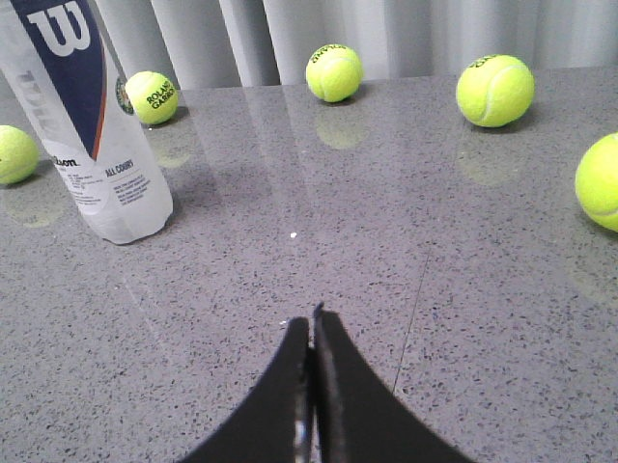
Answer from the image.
the spot at (371, 259) distance from viewpoint: 13.4 inches
depth reading for the spot at (176, 448): 9.8 inches
the spot at (432, 122) vs the spot at (198, 258) nearer: the spot at (198, 258)
the spot at (362, 429) or the spot at (552, 433) nearer camera: the spot at (362, 429)
the spot at (503, 107) depth from viewpoint: 16.9 inches
true distance the spot at (371, 259) to the spot at (432, 122): 8.7 inches
straight-line distance the spot at (552, 433) to the spot at (176, 448): 7.2 inches
